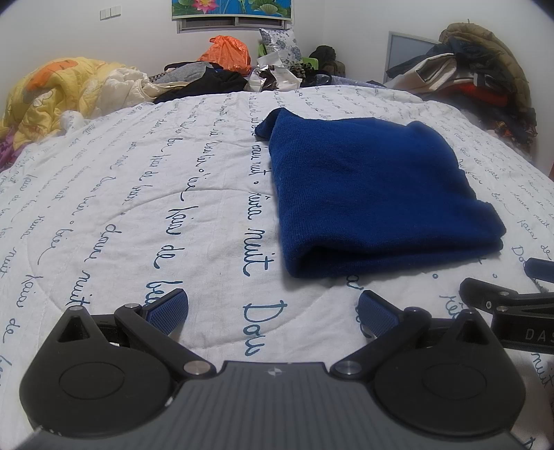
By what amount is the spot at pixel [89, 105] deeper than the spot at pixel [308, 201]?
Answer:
Approximately 409 millimeters
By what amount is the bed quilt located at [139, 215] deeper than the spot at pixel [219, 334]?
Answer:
Approximately 84 millimeters
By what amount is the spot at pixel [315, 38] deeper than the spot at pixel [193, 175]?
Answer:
Approximately 1962 millimeters
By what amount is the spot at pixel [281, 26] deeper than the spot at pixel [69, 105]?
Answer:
Approximately 1399 millimeters
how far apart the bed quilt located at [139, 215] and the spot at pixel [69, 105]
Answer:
Approximately 783 millimeters
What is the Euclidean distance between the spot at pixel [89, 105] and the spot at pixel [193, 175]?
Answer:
Approximately 673 millimeters
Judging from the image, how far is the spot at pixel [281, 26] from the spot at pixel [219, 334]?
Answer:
Approximately 2812 millimeters
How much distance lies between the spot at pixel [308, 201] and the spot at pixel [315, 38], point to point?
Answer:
Approximately 2978 millimeters
